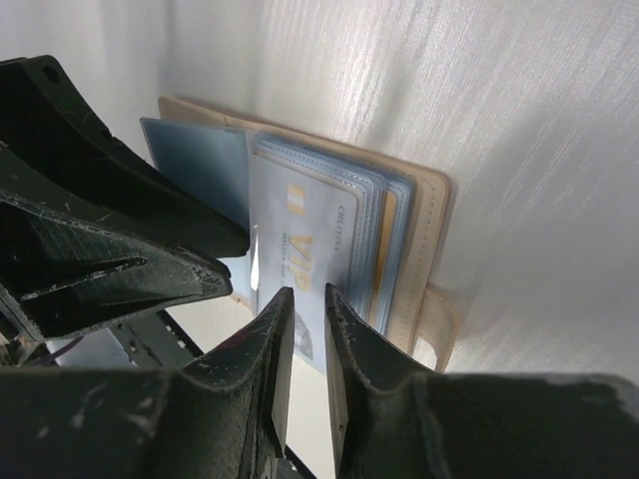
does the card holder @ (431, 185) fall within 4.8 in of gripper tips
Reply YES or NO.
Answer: YES
